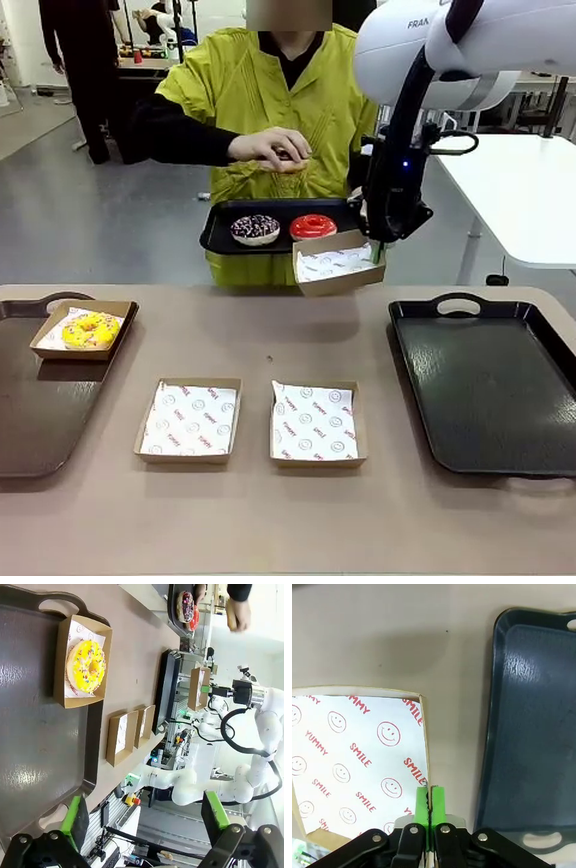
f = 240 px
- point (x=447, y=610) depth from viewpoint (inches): 11.2
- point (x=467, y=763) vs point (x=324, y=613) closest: point (x=324, y=613)
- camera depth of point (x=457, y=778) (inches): 14.9
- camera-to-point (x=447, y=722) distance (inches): 13.5
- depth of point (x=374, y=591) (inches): 11.0
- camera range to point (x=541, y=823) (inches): 15.6
